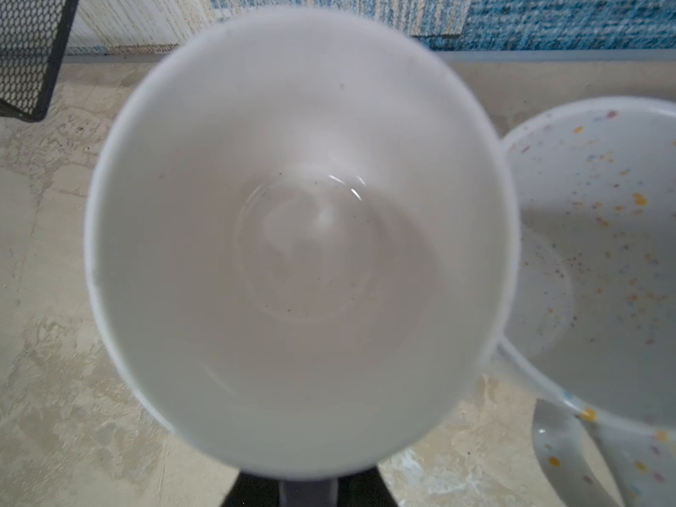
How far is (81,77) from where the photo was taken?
0.807ft

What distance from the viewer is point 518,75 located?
207 millimetres

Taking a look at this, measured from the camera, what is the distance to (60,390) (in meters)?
0.19

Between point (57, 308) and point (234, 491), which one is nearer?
point (234, 491)

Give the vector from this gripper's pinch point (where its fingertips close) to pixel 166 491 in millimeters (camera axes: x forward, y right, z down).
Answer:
(74, -96, 89)

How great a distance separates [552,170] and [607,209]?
0.100 feet

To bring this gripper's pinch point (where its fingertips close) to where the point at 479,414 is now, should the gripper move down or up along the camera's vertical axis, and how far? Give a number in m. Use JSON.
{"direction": "down", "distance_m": 0.033}

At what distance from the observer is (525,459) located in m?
0.16

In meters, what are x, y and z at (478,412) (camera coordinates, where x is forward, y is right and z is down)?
(0.167, 0.076, 0.081)

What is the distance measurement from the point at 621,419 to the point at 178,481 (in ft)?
0.70

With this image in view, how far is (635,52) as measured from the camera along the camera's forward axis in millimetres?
218

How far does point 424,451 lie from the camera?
6.46 inches

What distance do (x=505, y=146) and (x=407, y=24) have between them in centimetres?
18.4

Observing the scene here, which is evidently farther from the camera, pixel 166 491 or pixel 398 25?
pixel 398 25

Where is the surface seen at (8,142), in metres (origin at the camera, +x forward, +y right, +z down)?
(0.238, -0.315, -0.099)

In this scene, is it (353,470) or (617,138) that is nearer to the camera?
(353,470)

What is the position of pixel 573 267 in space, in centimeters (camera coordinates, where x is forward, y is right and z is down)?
(16.3, 12.1, 0.7)

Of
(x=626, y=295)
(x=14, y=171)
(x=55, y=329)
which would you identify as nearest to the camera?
(x=626, y=295)

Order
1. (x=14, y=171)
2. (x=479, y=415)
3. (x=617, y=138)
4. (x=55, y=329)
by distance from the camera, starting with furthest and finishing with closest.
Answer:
1. (x=14, y=171)
2. (x=55, y=329)
3. (x=479, y=415)
4. (x=617, y=138)

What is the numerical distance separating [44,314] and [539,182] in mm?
329

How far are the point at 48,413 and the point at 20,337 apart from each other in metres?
0.06

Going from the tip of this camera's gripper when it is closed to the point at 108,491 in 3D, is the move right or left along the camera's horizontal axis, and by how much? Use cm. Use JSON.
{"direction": "left", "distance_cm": 13.7}

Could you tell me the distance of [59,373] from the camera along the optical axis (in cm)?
18.9

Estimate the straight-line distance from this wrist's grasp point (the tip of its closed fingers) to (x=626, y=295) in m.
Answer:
0.14

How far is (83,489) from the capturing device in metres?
0.17

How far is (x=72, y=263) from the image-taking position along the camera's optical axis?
206mm

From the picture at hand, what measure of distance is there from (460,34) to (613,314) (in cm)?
20.4
